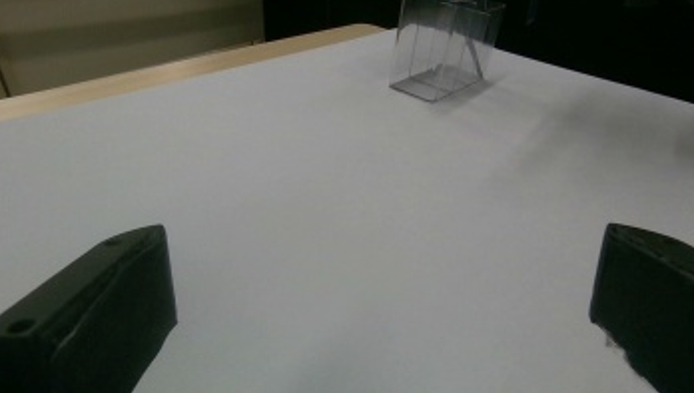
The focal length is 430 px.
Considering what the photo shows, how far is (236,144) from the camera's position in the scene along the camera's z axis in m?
0.35

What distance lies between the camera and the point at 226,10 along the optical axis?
174.7cm

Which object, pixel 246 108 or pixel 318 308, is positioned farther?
pixel 246 108

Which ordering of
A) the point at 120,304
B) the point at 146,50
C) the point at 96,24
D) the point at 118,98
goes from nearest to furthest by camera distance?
the point at 120,304, the point at 118,98, the point at 96,24, the point at 146,50

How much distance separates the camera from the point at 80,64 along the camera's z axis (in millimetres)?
1394

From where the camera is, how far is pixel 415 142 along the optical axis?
381mm

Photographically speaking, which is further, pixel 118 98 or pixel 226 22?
pixel 226 22

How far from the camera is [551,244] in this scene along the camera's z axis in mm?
284

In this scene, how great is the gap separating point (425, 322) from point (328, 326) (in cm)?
5.0

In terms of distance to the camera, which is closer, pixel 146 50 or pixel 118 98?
pixel 118 98

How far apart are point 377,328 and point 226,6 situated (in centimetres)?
180.5

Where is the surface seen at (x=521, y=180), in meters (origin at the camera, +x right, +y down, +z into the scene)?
(0.139, -0.012, 0.346)

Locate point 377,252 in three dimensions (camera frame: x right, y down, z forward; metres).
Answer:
(0.019, 0.034, 0.259)

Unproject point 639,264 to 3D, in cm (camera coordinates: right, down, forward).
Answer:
(4.6, 1.1, 6.8)

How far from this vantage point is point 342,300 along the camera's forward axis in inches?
8.91

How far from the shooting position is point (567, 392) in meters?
0.20

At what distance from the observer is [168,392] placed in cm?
17.5

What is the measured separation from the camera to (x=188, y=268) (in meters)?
0.23

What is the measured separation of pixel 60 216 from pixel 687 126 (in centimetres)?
59.1

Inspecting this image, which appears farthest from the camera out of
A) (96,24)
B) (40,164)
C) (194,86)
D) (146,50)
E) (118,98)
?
(146,50)

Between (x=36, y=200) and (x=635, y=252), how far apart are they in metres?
0.31

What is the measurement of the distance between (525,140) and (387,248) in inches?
8.62

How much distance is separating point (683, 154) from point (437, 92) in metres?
0.24
